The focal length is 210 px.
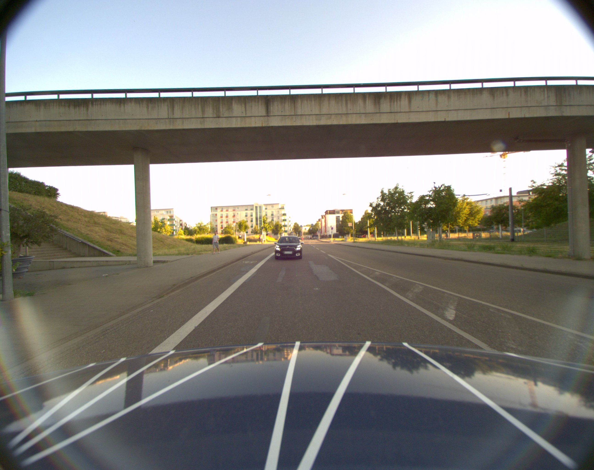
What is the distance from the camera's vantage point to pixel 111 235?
1868cm

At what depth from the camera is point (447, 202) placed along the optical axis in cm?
1858

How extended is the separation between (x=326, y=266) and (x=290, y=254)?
261 centimetres

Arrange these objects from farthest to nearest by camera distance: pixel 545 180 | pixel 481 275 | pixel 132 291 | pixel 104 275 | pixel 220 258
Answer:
pixel 545 180
pixel 220 258
pixel 104 275
pixel 481 275
pixel 132 291

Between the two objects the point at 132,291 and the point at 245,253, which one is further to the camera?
the point at 245,253

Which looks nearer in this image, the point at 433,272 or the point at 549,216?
the point at 433,272

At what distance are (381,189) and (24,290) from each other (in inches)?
1197

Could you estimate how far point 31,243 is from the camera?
8.33 metres

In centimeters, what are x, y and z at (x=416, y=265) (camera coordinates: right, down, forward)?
(595, 142, 1051)

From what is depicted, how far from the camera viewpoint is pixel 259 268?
33.9ft

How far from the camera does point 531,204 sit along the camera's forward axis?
22911 mm

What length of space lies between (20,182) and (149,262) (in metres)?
19.2

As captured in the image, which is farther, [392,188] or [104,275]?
[392,188]

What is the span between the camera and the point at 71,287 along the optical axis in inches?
264

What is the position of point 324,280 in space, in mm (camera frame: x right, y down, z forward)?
(933, 1553, 7499)

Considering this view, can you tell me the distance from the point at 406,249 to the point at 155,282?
62.3 ft

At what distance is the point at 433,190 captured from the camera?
20081 millimetres

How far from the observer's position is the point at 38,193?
18.9 meters

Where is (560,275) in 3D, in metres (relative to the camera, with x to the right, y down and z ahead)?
(9.25, 1.36, 7.35)

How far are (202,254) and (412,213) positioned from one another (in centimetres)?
1967

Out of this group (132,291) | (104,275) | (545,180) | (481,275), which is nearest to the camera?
(132,291)

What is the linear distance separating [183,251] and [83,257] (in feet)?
20.8

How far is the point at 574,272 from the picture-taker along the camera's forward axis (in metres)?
7.63
